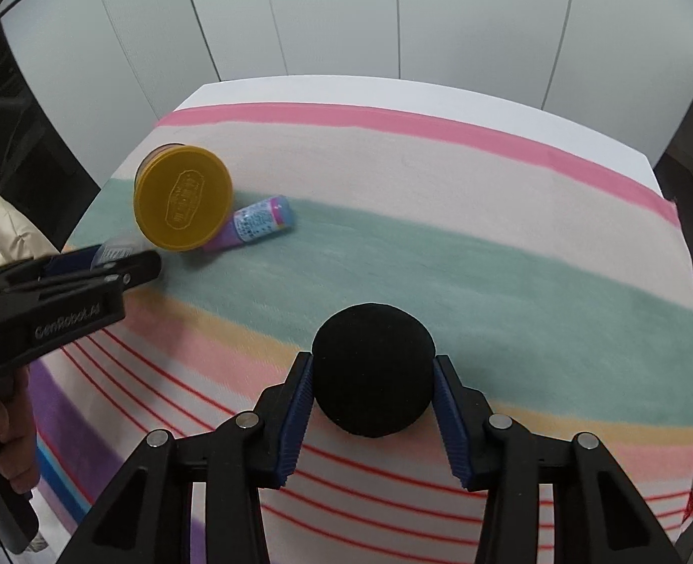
- est. distance the yellow lid at pixel (184, 197) to the white table at pixel (418, 92): 8.6 inches
- depth reading for the container at pixel (113, 253): 6.5 inches
- the white table at pixel (418, 92) depth value: 9.3 inches
- camera-to-yellow lid at pixel (184, 197) distance: 5.5 inches
- the small purple-blue bottle at pixel (263, 220) distance to camera: 6.4 inches
- the small purple-blue bottle at pixel (263, 220) to the container at pixel (113, 253) dist: 4.5 inches
- range to the spot at pixel (452, 489): 4.1 inches
- the spot at pixel (562, 71) distance to camera: 21.2 inches
